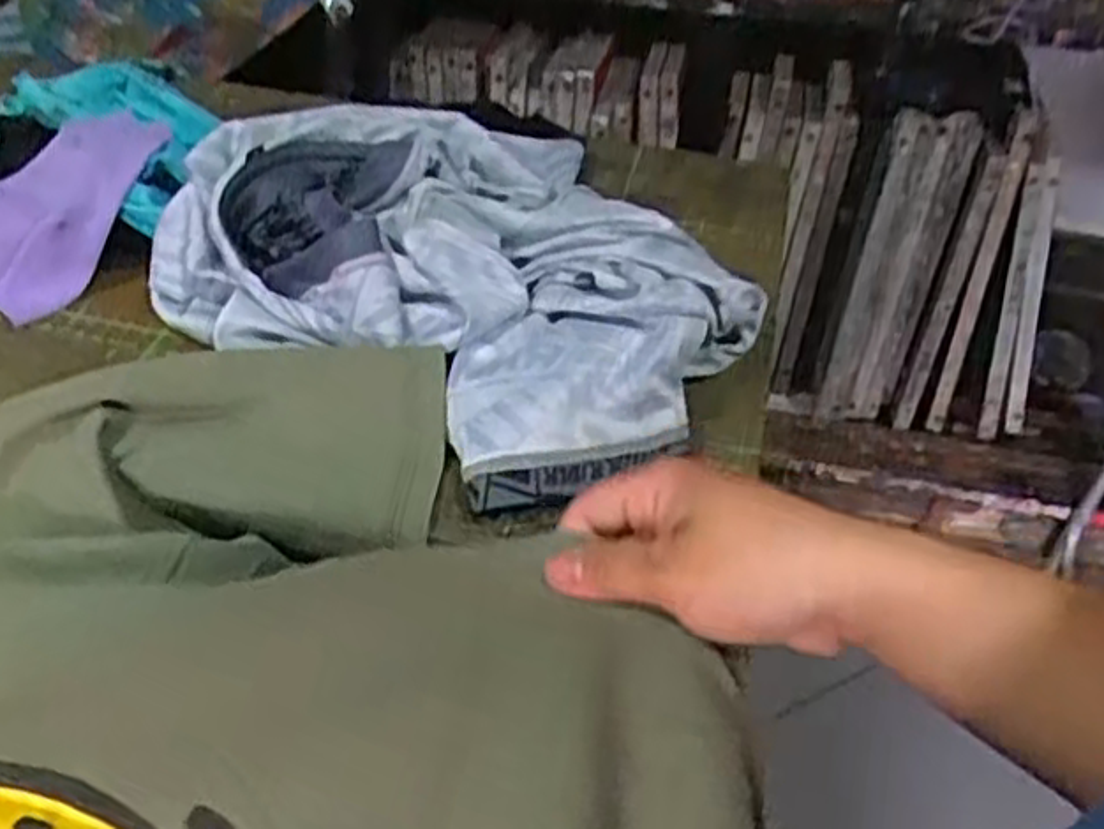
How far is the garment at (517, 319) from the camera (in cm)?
55.8
